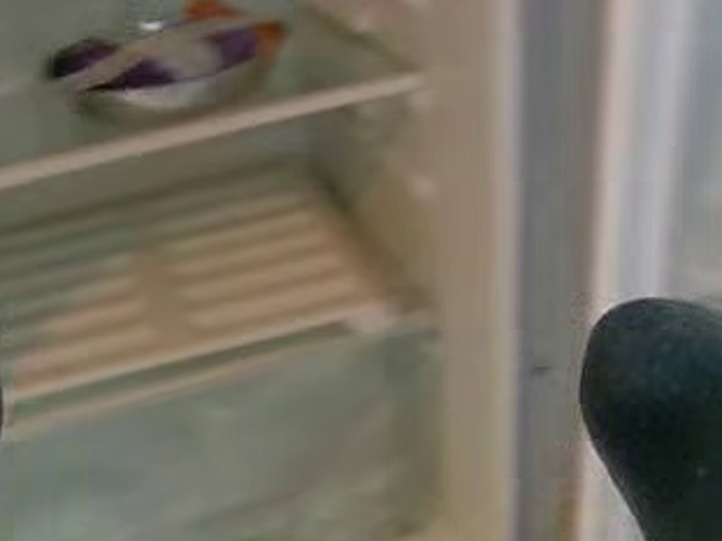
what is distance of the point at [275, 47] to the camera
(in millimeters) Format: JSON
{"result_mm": 615}
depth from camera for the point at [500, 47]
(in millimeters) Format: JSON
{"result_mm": 519}
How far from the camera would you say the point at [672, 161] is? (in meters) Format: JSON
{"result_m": 0.406}
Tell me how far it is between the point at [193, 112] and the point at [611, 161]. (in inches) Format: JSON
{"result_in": 10.2}
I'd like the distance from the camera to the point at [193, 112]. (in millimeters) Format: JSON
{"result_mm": 574}
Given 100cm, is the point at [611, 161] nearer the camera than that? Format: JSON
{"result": true}
